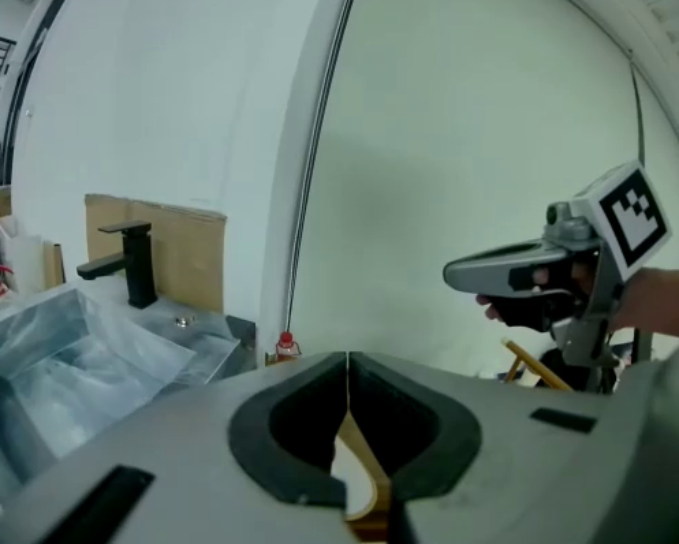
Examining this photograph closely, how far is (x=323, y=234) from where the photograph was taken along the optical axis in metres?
0.548

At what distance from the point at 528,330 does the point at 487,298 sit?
822mm

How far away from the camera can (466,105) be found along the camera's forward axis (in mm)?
427

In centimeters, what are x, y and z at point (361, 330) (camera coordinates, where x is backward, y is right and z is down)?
(-63.9, 6.8, 18.3)

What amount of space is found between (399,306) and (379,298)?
0.235 feet

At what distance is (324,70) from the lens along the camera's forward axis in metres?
0.395

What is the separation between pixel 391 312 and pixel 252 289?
1.335 feet

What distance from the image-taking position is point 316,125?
45.1 centimetres

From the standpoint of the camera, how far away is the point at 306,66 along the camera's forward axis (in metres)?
0.312

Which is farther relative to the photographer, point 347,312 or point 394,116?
point 347,312

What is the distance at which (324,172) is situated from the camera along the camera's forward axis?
49.9 cm

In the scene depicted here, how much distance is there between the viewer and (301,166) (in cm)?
46.9

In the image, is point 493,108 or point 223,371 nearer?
point 223,371

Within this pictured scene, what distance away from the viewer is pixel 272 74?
283 millimetres

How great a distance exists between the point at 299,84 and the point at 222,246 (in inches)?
14.75

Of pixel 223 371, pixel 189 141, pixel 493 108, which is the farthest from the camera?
pixel 493 108

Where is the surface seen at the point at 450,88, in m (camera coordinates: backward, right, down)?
(-0.413, 0.323, -0.525)

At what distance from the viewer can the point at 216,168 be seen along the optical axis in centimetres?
34.8

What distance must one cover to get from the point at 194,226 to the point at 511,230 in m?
0.874

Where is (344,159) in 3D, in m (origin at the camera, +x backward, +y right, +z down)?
(-0.488, 0.014, -0.294)

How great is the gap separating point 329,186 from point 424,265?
0.350 meters

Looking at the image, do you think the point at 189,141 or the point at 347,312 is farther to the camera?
the point at 347,312

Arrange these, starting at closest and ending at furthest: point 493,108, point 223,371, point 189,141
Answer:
point 223,371 → point 189,141 → point 493,108
